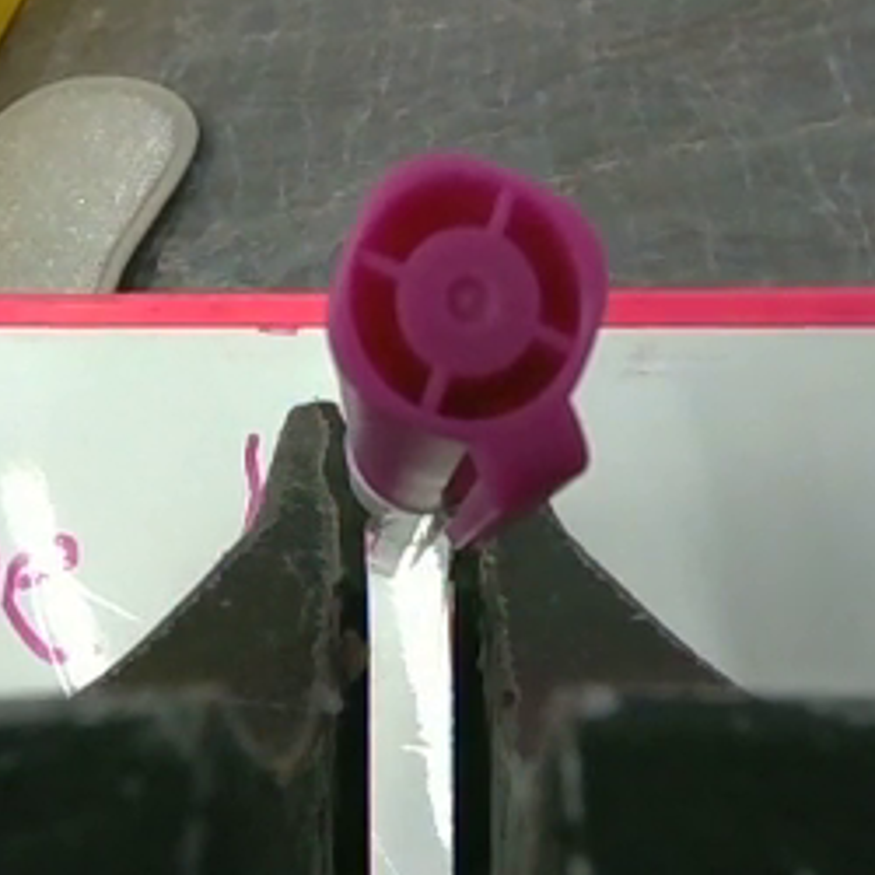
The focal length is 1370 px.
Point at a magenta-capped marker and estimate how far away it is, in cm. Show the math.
Location: (467, 288)
Edge pixels: (329, 334), (583, 365)
Span in pixels = √((583 − 329)² + (365 − 334)²) = 256 px
Actual span ≈ 1.2 cm
Distance = focal length × actual span ÷ span in pixels = 1370 × 1.2 ÷ 256 = 6.4 cm
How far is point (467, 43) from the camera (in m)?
0.49
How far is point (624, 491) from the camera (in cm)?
20.5
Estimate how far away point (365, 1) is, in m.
0.52
